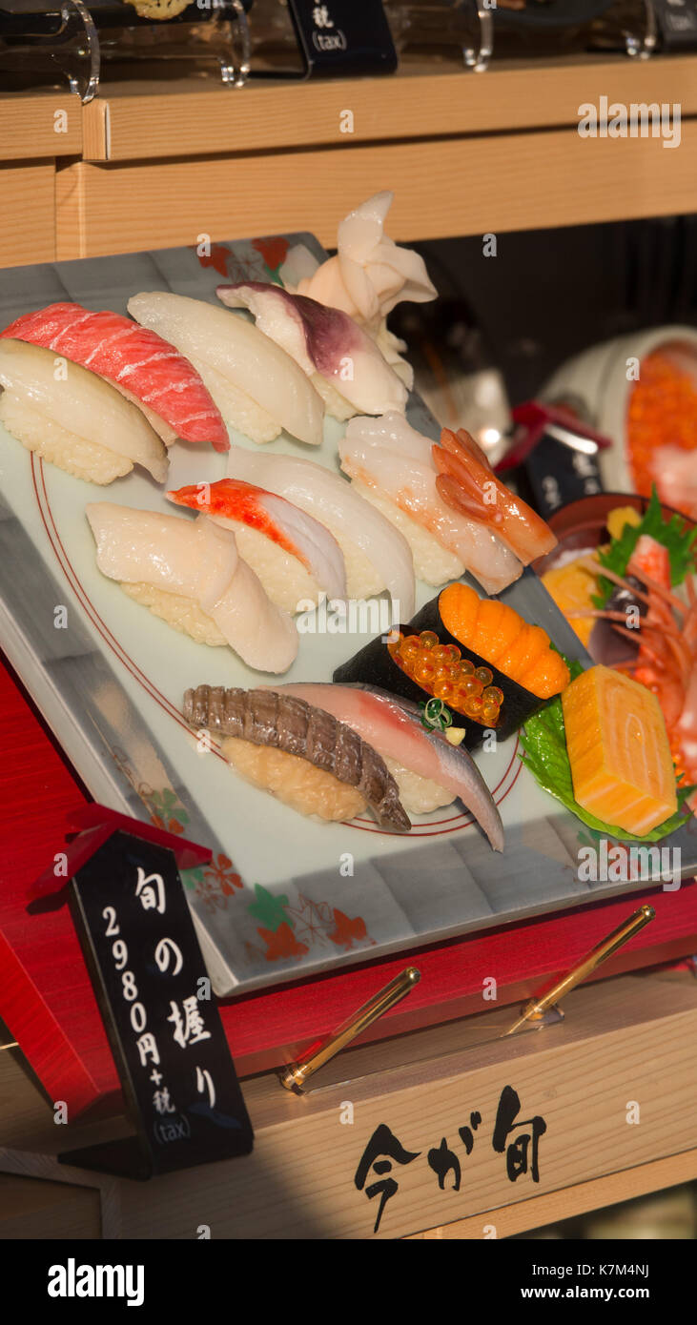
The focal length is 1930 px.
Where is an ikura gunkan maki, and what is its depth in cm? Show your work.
Location: (442, 675)
Endpoints: (366, 645), (533, 712)
Size in the image = √((533 − 366)² + (712 − 645)²) = 180 px
True size ≈ 5.8 cm
Distance = focal length × true size ÷ size in the image = 1930 × 5.8 ÷ 180 = 62.2 cm
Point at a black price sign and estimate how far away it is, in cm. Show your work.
Location: (156, 1014)
Endpoints: (119, 831), (186, 1165)
Size in the image = √((186 − 119)² + (1165 − 831)²) = 341 px
True size ≈ 9.2 cm
Distance = focal length × true size ÷ size in the image = 1930 × 9.2 ÷ 341 = 52.1 cm
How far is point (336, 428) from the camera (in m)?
0.681
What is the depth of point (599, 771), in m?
0.633
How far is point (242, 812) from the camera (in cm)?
57.3
